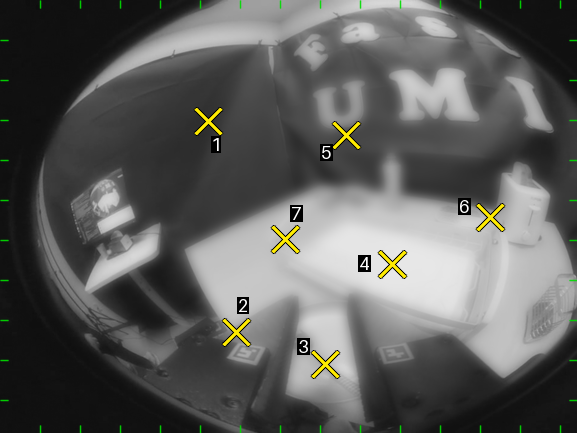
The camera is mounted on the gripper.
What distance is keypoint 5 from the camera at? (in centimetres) About 84.9 centimeters
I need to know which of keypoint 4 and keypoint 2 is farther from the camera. Keypoint 4
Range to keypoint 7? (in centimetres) About 40.3 centimeters
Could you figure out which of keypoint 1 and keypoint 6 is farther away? Keypoint 1
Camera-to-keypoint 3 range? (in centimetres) About 17.1 centimeters
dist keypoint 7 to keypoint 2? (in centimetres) About 32.1 centimeters
